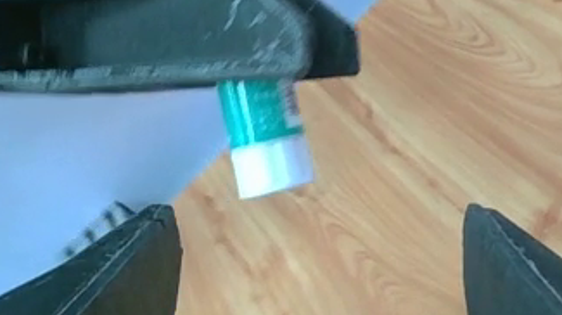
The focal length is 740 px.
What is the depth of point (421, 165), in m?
0.614
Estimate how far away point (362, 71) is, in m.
0.717
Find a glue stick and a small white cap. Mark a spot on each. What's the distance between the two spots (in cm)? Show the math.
Glue stick: at (258, 102), depth: about 18.2 cm
Small white cap: at (274, 163), depth: about 18.2 cm
Offset in the image plane: about 1.5 cm
Depth offset = 18.2 - 18.2 = 0.0 cm
Total distance = sqrt(offset in the image plane^2 + depth offset^2) = sqrt(1.5^2 + 0.0^2) = 1.5 cm
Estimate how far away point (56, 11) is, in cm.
19.1
